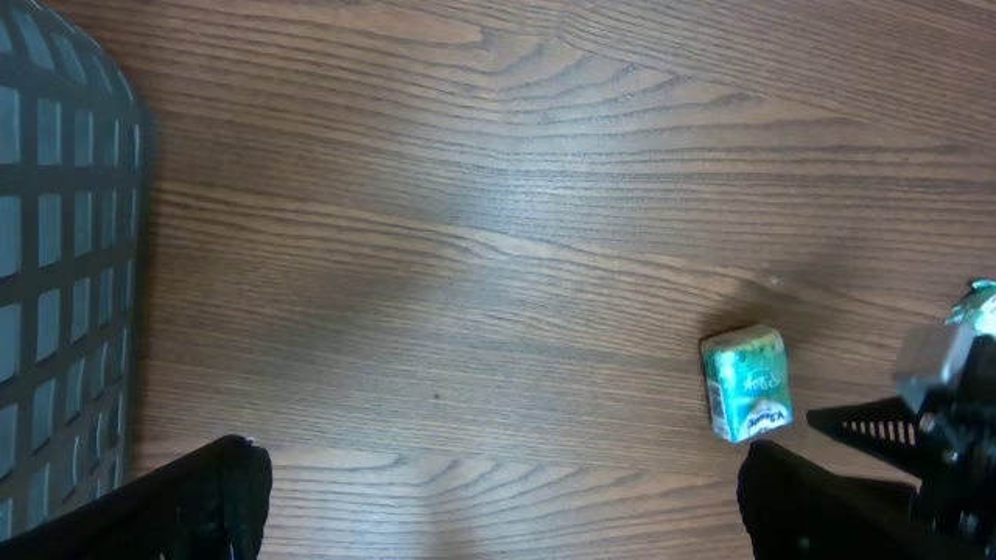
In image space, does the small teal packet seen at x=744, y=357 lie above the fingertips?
yep
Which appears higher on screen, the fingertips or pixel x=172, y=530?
the fingertips
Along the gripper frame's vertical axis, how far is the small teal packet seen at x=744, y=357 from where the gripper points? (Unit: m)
0.127 down
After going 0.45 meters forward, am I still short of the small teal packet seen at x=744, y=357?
nope
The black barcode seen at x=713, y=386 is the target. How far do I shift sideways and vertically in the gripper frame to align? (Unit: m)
0.154 to the right, 0.156 down
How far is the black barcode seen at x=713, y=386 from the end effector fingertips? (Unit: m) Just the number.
0.313
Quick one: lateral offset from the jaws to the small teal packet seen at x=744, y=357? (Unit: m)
0.169 to the right
